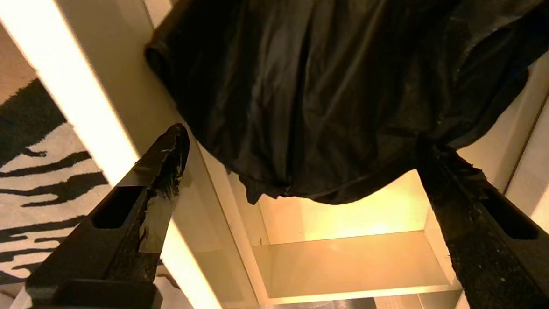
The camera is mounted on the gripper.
Input: Check which of pixel (75,170) and pixel (41,238) is farther from the camera.
Output: pixel (41,238)
Input: Estimate the distance from the camera to pixel (20,230). Give it in millimetres. Leave out the unit.
Output: 732
Input: Could you estimate how far pixel (15,148) is from the camera, in millimetres? Leave out the unit.
Output: 591
